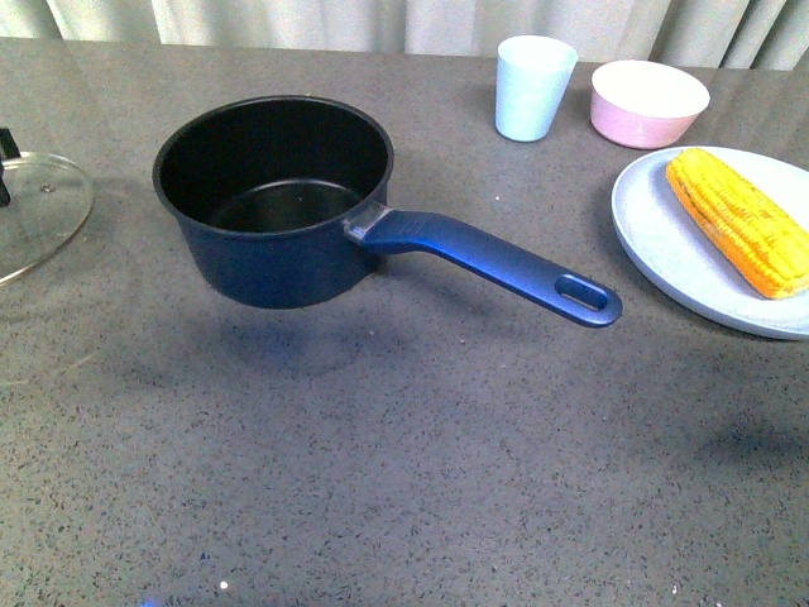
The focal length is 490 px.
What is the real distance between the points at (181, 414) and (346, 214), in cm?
17.4
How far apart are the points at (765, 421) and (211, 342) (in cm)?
39.1
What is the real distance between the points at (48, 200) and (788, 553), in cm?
62.4
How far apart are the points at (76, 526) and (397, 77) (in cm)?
56.4
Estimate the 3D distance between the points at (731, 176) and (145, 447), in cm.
49.4
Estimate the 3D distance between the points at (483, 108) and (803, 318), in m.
0.38
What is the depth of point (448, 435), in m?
0.32
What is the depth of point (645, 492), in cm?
30.2
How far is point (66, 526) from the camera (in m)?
0.28
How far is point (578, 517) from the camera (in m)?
0.29
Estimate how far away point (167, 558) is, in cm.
27.3
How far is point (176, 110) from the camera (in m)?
0.57
